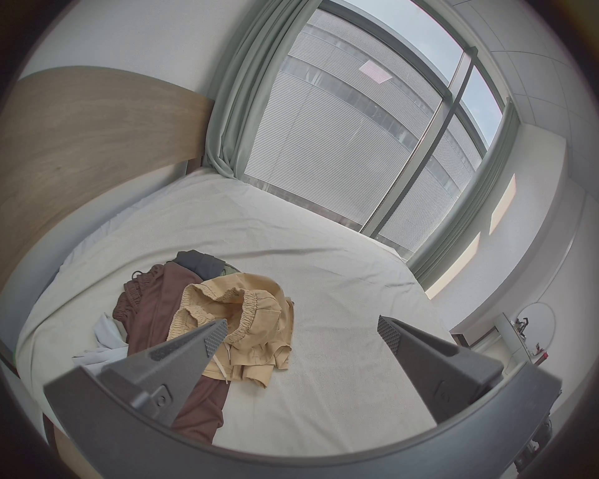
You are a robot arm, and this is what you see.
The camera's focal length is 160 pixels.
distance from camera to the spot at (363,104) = 99.3 cm
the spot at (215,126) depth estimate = 81.8 cm
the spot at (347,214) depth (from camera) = 152.6 cm
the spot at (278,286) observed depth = 42.4 cm
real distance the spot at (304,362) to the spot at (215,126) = 125.3 cm
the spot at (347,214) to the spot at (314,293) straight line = 112.4 cm
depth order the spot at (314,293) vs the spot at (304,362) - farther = the spot at (314,293)
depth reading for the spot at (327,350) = 41.5 cm
